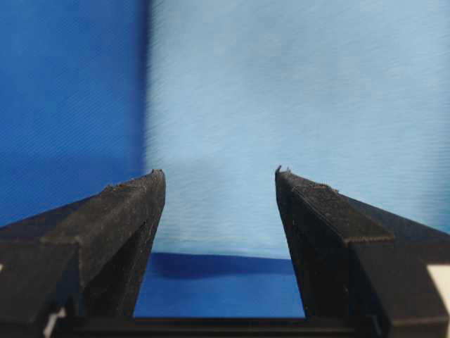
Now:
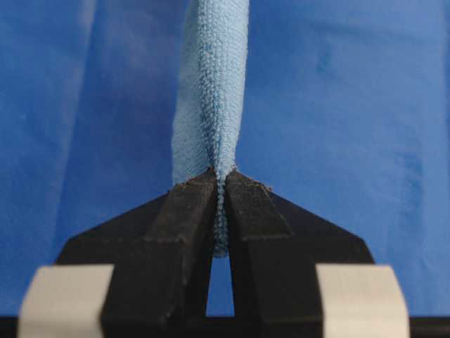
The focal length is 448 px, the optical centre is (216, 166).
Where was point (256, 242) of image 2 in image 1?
on the gripper
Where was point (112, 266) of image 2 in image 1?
on the gripper
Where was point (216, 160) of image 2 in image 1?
moved
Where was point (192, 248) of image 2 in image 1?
on the gripper
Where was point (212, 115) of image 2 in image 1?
moved
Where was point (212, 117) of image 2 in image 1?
moved
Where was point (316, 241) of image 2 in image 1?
on the gripper
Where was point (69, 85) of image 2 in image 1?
out of view
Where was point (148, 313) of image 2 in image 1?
on the gripper
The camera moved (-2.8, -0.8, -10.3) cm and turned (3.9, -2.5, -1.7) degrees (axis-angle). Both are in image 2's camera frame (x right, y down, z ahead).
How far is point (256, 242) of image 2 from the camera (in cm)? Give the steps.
In image 1: it moves with the camera, so can't triangulate
Depth ≈ 9.2 cm
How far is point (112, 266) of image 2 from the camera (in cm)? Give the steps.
In image 1: it moves with the camera, so can't triangulate
Depth ≈ 8.2 cm
